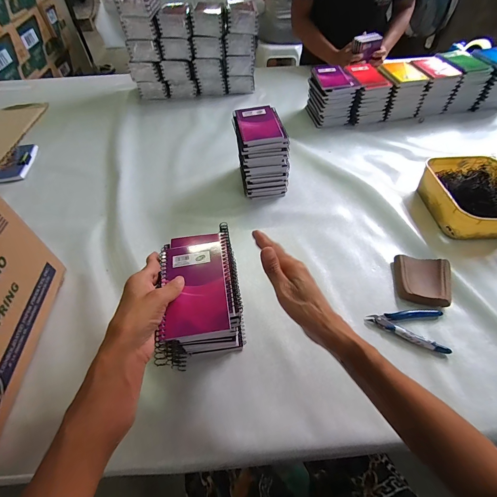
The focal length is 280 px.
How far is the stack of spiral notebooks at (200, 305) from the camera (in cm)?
40.9
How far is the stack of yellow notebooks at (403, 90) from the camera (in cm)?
83.5
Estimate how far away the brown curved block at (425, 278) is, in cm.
48.6
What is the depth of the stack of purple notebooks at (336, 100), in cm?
83.2
